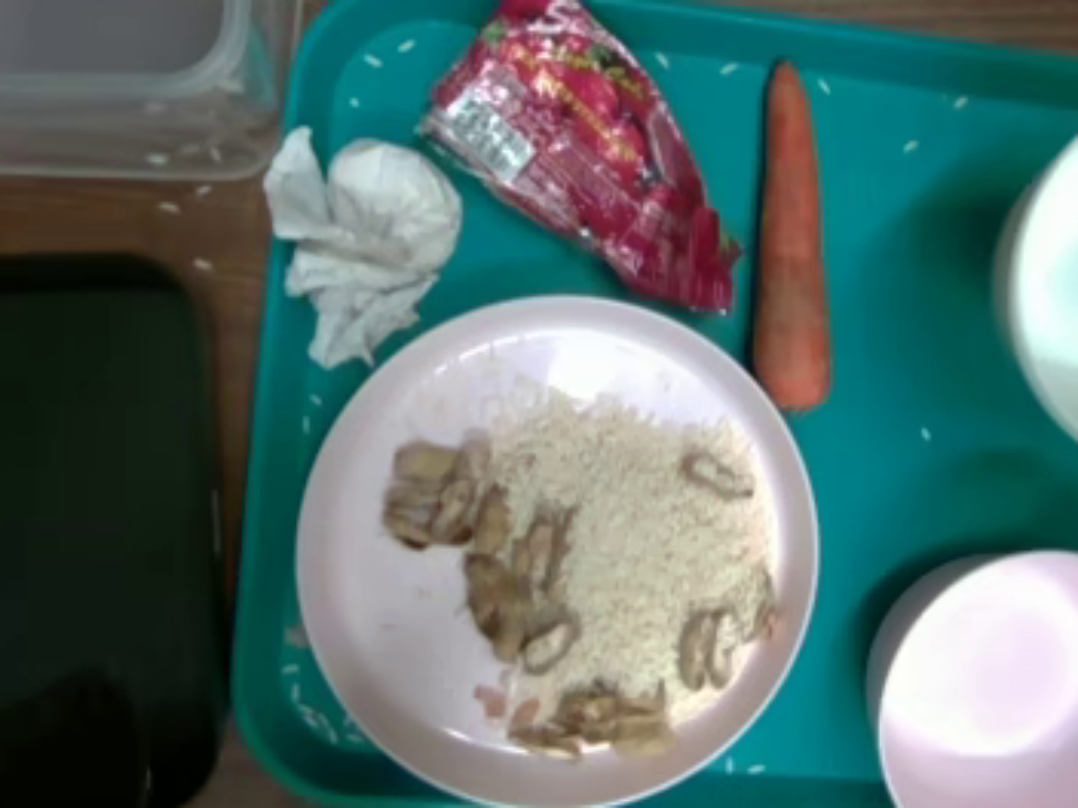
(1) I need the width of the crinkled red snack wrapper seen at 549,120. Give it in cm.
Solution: About 6.1 centimeters.
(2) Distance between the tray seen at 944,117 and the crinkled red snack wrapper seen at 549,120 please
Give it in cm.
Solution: About 15.6 centimeters, straight-line.
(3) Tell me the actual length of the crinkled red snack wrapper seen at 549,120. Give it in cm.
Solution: Somewhere around 10.6 centimeters.
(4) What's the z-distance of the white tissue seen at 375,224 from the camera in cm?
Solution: That's 33.3 centimeters.
